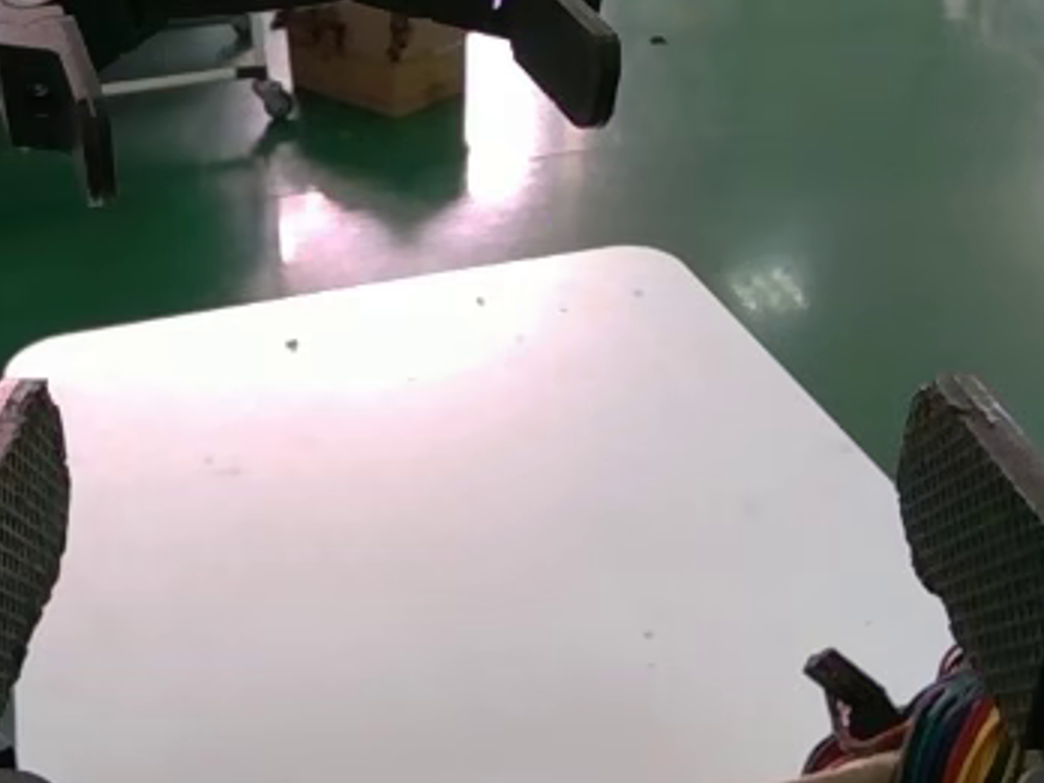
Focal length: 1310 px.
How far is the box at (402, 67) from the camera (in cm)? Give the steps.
Actual size ≈ 42.1 cm
Opposite edges: (290, 39), (464, 83)
Apparent size = √((464 - 290)² + (83 - 39)²) = 179 px
Distance = focal length · actual size / apparent size = 1310 · 42.1 / 179 = 308.1 cm
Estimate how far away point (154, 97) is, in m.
3.000
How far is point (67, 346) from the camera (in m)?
0.972
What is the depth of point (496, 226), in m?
2.453
